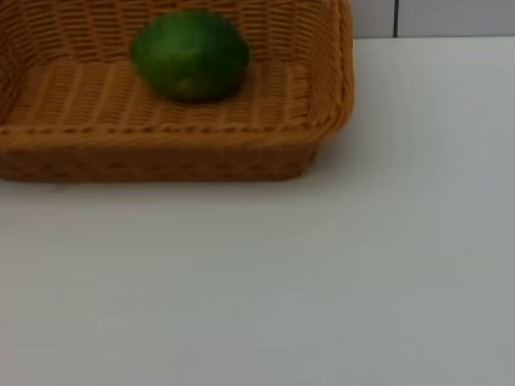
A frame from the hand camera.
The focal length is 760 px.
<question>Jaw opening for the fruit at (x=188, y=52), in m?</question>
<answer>0.092 m</answer>
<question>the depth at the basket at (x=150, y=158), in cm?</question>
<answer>52.4 cm</answer>
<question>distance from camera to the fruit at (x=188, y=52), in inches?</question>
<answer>22.7 in</answer>
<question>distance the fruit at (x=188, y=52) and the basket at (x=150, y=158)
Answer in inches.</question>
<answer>4.0 in</answer>
